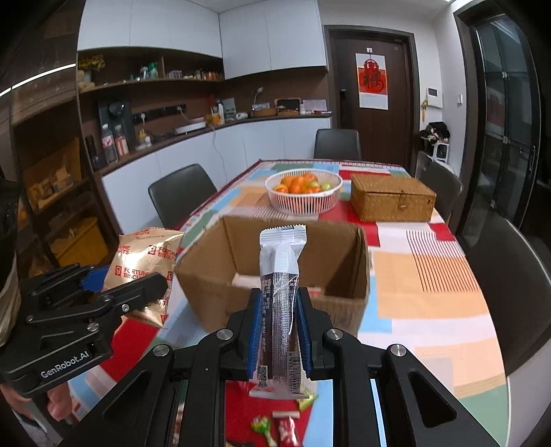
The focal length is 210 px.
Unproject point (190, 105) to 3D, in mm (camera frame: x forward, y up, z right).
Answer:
(1694, 1314, -877)

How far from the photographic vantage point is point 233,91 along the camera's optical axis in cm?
196.3

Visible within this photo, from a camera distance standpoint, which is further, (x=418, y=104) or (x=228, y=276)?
(x=418, y=104)

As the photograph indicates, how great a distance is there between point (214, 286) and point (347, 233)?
0.649 ft

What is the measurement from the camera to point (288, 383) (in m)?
0.090

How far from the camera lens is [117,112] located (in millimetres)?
897

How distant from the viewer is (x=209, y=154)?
1.502 meters

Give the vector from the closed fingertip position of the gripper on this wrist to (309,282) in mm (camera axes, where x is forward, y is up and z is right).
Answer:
(245, -45, 54)

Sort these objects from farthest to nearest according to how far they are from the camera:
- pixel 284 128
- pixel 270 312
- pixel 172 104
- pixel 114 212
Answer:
1. pixel 284 128
2. pixel 172 104
3. pixel 114 212
4. pixel 270 312

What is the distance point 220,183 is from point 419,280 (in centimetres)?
164.3

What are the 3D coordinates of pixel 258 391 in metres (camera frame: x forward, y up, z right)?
(0.093, -0.085, -0.011)

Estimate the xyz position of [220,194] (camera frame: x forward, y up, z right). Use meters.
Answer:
(0.829, 0.171, -0.234)

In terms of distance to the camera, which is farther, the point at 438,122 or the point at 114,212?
the point at 438,122

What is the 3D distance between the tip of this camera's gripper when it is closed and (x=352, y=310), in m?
0.094

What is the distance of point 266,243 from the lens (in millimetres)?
130

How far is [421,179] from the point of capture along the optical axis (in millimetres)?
821

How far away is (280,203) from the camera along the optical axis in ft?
2.048

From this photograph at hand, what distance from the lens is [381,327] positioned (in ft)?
0.980

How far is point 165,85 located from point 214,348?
1969 mm

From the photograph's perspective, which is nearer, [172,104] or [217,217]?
[217,217]

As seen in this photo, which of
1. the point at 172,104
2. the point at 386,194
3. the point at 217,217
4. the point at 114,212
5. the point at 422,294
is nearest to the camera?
the point at 422,294

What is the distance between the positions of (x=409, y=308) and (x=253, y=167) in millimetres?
1032

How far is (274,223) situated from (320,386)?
0.253 metres

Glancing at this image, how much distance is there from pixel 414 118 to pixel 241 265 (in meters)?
2.320

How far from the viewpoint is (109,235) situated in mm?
934

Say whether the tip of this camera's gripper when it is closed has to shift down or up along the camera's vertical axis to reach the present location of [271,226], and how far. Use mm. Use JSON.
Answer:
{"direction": "up", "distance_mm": 53}

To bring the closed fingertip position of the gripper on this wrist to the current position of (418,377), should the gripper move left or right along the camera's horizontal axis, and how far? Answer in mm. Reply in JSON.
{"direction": "right", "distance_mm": 47}
